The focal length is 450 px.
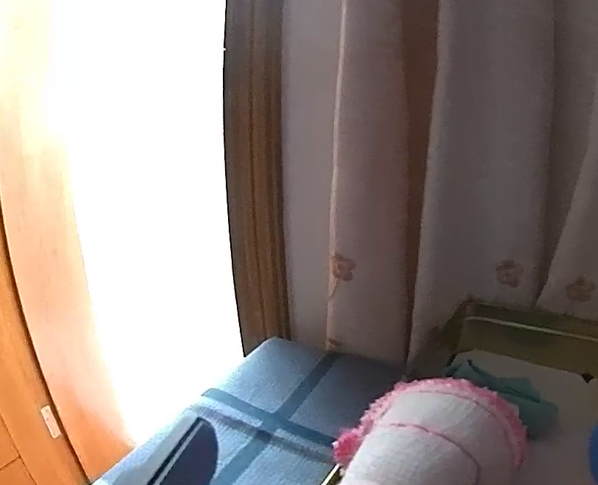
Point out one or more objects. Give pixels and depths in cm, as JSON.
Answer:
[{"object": "curtain", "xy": [560, 83], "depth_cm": 20.6}, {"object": "brass tray", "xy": [591, 329], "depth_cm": 23.7}]

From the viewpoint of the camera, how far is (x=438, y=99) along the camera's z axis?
0.224 m

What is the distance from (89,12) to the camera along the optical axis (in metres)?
0.858

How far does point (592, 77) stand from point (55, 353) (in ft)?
3.830

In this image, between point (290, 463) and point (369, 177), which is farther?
point (369, 177)

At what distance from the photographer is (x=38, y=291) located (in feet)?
3.143

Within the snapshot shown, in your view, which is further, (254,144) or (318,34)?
(254,144)

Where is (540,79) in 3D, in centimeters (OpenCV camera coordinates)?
(12.3, -9.1, 20.5)

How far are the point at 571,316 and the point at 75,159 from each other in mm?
1047

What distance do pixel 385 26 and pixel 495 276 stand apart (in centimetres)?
16.7

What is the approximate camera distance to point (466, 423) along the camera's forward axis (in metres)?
0.122

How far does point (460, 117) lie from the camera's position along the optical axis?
0.226m

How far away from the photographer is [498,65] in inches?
8.25

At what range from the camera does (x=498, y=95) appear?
0.216 meters

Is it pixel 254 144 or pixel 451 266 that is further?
pixel 254 144

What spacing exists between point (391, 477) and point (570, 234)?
0.187 meters

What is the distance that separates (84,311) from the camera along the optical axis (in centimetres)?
107.1

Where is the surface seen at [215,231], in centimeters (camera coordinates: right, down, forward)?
(-8.3, -1.1, 44.2)
